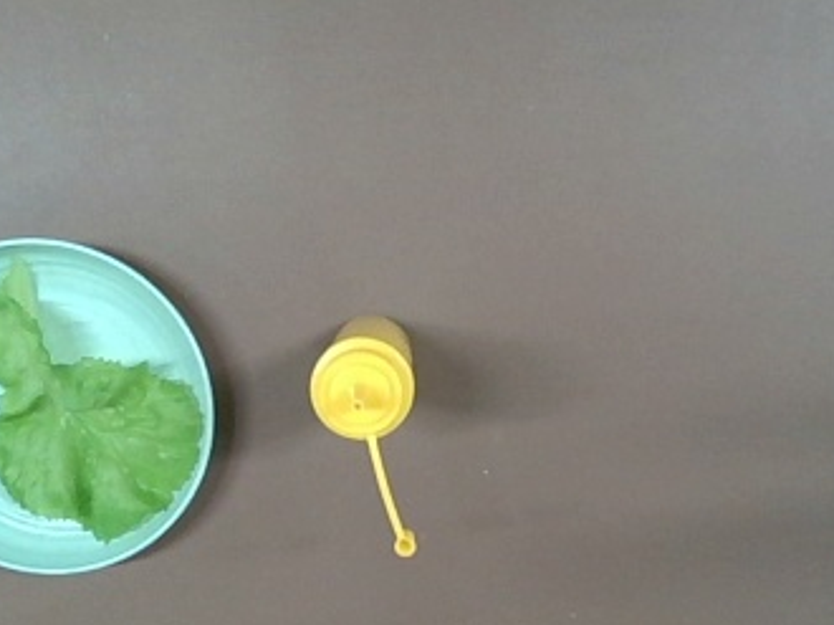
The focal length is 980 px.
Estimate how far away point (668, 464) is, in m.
0.601
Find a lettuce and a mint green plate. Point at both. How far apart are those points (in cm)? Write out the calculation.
Lettuce: pixel (94, 436), depth ~ 57.7 cm
Mint green plate: pixel (104, 309), depth ~ 57.2 cm
Offset across the image ~ 7.5 cm
Depth offset = 57.7 - 57.2 = 0.5 cm
Distance = sqrt(offset across the image**2 + depth offset**2) = sqrt(7.5**2 + 0.5**2) = 7.5 cm
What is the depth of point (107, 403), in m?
0.573
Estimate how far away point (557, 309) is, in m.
0.582
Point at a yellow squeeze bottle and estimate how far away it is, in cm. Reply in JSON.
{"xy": [362, 383], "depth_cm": 43.8}
